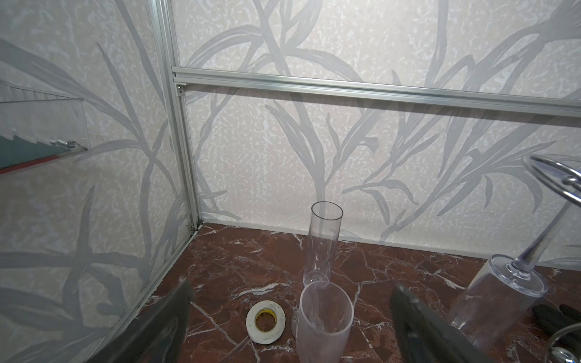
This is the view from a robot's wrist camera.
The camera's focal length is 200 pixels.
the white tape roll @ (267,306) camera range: 0.407 meters
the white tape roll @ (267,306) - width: 0.072 meters
